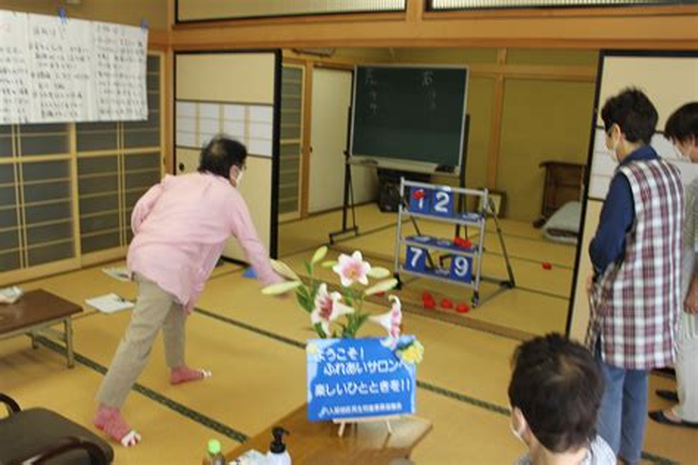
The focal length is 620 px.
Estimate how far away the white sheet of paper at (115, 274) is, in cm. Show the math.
Endpoints: (101, 269), (131, 280)
Physical size ≈ 23.6 cm
Apparent size = sqrt((131 - 101)^2 + (280 - 269)^2) = 32 px
Distance from the camera = focal length * physical size / apparent size = 620 * 23.6 / 32 = 457.2 cm
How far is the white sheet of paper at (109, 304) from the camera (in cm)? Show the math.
Endpoints: (85, 300), (133, 305)
Physical size ≈ 31.5 cm
Apparent size = sqrt((133 - 85)^2 + (305 - 300)^2) = 48 px
Distance from the camera = focal length * physical size / apparent size = 620 * 31.5 / 48 = 406.9 cm
